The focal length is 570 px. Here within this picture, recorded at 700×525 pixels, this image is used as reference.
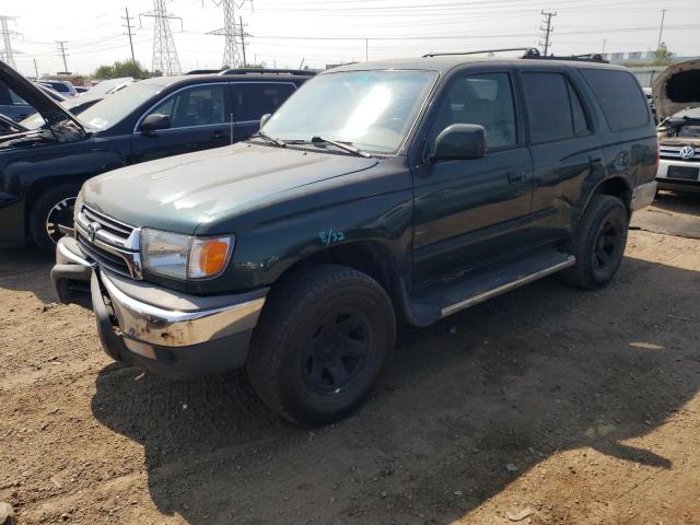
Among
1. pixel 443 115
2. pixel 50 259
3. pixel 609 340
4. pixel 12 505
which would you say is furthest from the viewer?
pixel 50 259

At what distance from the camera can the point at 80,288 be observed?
128 inches

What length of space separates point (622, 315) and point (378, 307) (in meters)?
2.57

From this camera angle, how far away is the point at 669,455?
2967mm

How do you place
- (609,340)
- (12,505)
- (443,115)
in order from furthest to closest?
(609,340)
(443,115)
(12,505)

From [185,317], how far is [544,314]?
10.4 ft

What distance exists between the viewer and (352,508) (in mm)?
2607

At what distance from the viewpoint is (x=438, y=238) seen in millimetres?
3566

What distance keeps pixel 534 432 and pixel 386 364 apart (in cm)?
90

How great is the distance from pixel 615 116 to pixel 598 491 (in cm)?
353

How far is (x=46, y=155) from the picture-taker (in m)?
5.59

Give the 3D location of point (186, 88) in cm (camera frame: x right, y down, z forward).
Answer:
(-188, -200, 654)

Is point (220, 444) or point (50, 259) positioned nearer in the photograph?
point (220, 444)

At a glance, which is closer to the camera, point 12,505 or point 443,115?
point 12,505

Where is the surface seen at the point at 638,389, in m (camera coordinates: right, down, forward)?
(1.81, 0.80, 3.58)

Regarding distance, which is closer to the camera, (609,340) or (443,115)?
(443,115)

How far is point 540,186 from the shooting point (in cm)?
421

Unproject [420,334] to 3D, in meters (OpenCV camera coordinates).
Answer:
(0.54, 0.55, 4.35)

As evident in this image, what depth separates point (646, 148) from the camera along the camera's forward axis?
536 cm

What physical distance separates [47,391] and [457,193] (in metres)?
2.85

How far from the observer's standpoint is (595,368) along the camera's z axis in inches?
151

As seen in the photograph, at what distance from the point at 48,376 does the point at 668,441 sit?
12.3 feet

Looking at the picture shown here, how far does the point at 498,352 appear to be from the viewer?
13.3 ft
